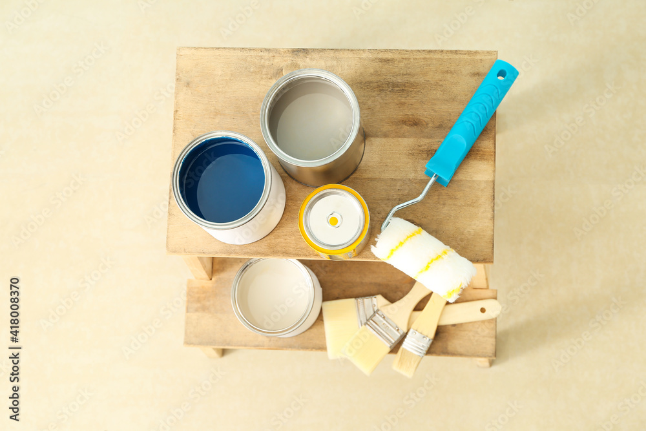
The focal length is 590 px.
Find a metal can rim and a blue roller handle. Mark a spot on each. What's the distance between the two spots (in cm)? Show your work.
Metal can rim: at (289, 81), depth ~ 57.1 cm
Blue roller handle: at (471, 122), depth ~ 60.8 cm
Gap across the image ~ 18.8 cm
Depth gap = 60.8 - 57.1 = 3.7 cm
Total distance = sqrt(gap across the image**2 + depth gap**2) = sqrt(18.8**2 + 3.7**2) = 19.2 cm
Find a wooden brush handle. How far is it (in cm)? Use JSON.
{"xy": [462, 312], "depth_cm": 75.4}
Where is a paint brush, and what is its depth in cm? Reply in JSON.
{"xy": [365, 306], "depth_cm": 76.3}
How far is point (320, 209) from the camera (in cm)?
58.8
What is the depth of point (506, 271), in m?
0.961
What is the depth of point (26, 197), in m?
1.025
